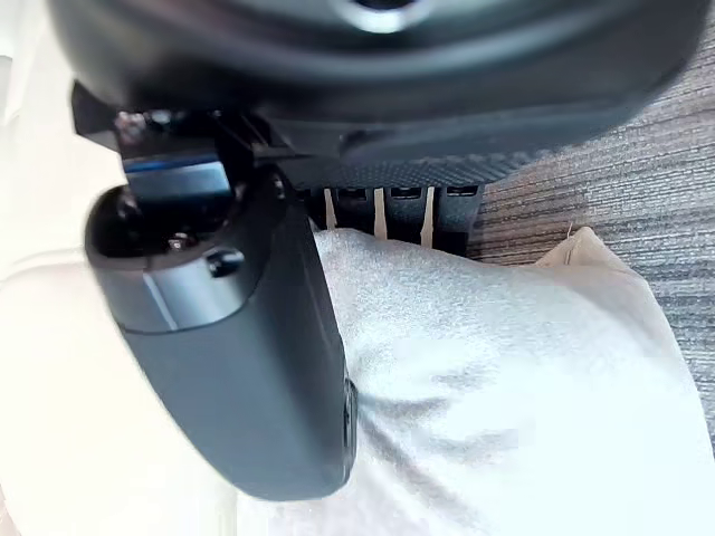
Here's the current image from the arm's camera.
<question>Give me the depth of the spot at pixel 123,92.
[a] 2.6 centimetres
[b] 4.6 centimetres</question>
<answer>b</answer>
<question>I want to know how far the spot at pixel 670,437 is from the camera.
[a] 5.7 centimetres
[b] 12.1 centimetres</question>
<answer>b</answer>
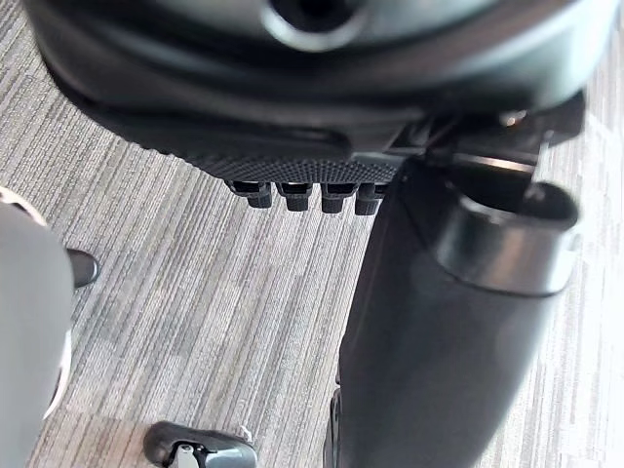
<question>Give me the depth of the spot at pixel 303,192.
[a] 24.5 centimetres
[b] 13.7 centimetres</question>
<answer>b</answer>
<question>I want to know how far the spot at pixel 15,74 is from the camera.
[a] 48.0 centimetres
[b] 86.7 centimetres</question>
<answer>a</answer>
